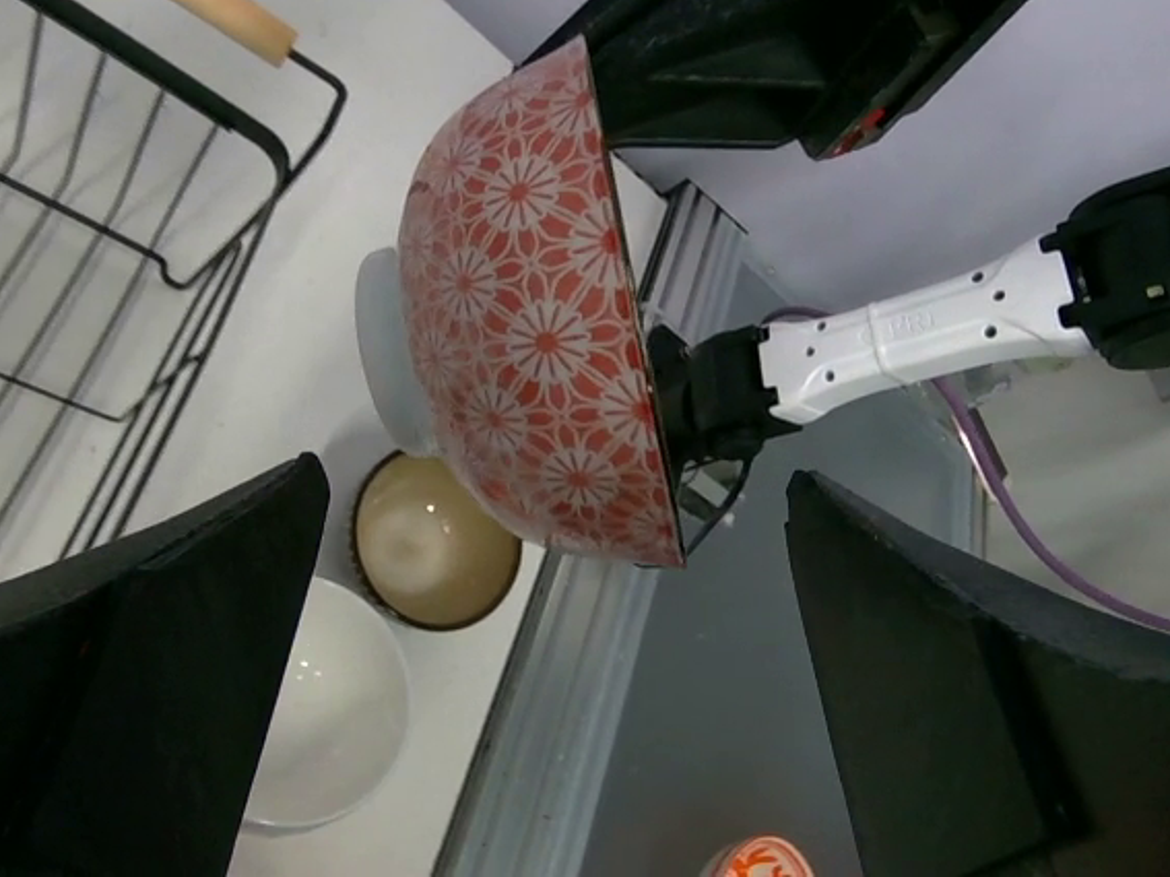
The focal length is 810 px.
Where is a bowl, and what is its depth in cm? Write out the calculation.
Pixel: (333, 743)
Edge pixels: (309, 828), (372, 608)
Size in the image = √((372 - 309)² + (828 - 608)²) = 229 px
True size ≈ 10.5 cm
Distance = focal length · true size / size in the image = 810 · 10.5 / 229 = 37.1 cm
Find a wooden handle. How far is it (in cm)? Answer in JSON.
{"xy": [228, 11], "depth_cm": 33.5}
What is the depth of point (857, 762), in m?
0.11
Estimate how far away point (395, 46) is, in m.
0.64
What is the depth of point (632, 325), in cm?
12.9
